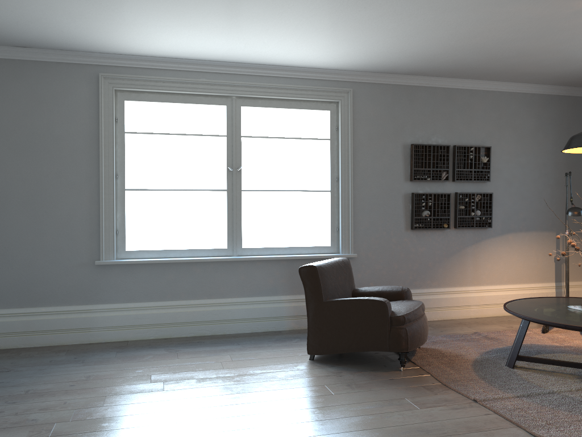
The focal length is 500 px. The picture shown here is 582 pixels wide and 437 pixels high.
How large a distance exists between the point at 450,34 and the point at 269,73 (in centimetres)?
184

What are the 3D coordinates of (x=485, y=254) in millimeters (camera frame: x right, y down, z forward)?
(2284, 455, 5913)

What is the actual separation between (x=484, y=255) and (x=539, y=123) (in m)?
1.76

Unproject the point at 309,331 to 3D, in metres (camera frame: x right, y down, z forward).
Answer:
(0.15, 0.95, 4.14)

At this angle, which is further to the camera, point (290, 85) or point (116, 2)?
point (290, 85)

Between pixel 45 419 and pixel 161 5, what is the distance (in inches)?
113

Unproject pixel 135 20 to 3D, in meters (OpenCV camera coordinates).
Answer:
(-1.22, -1.53, 3.96)

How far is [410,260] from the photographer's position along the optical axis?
567cm

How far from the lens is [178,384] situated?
141 inches

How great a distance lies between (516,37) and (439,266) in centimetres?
254

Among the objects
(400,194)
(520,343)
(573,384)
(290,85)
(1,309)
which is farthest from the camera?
(400,194)

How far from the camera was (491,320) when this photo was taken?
570cm

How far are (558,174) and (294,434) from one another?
5019mm

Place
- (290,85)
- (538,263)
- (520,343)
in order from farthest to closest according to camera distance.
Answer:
(538,263), (290,85), (520,343)

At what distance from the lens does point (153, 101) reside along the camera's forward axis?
16.4 ft

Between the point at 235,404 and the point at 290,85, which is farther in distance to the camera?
the point at 290,85

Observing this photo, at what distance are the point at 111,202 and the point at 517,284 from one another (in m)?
4.68

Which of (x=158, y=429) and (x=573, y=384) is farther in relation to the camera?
(x=573, y=384)

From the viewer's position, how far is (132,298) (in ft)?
16.1

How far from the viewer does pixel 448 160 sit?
5.72 m

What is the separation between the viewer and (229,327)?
5.11m

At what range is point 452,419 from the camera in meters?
2.95

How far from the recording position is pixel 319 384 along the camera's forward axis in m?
3.58
